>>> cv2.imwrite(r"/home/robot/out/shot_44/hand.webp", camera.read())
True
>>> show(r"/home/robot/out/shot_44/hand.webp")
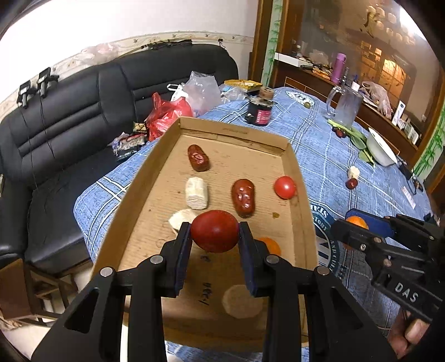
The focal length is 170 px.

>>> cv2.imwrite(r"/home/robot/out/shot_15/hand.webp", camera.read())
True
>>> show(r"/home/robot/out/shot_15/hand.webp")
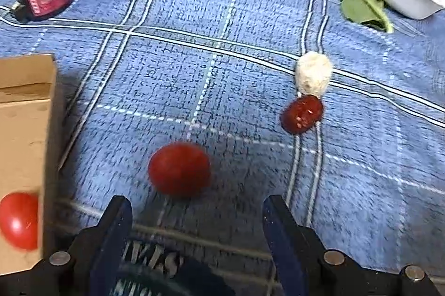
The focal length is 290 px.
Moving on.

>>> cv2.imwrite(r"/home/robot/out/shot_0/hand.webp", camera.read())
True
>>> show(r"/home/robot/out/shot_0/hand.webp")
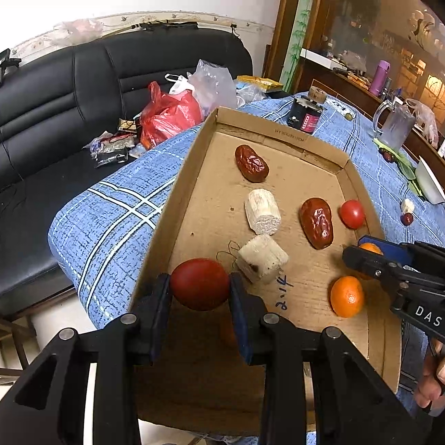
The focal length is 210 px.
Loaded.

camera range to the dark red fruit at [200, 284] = 10.2 cm
